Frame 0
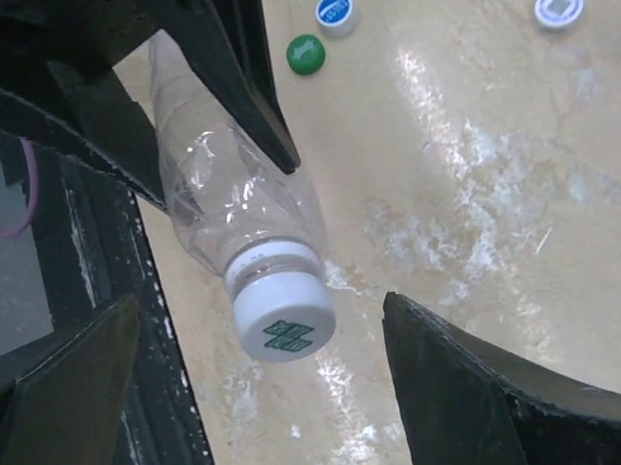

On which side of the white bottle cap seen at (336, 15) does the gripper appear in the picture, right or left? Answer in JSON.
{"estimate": "left"}
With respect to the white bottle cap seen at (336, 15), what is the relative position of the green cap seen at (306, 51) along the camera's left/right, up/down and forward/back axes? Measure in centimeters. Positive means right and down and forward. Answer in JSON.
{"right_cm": -2.3, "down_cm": 2.5, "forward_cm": 0.6}
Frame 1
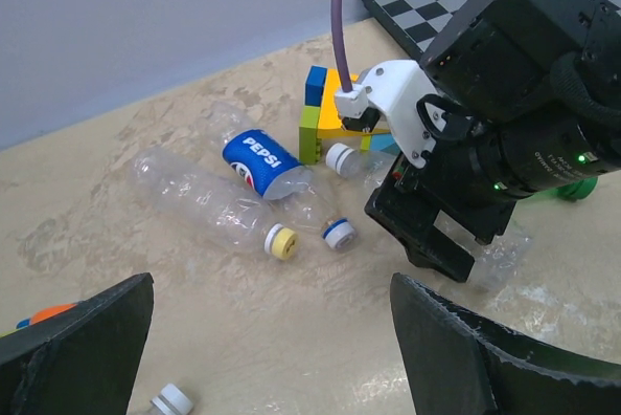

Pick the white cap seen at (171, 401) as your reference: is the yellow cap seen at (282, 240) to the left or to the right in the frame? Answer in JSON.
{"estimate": "right"}
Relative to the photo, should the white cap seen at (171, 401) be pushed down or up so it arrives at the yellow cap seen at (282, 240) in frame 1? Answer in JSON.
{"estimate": "up"}
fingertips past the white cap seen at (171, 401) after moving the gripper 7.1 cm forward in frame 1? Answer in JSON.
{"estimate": true}
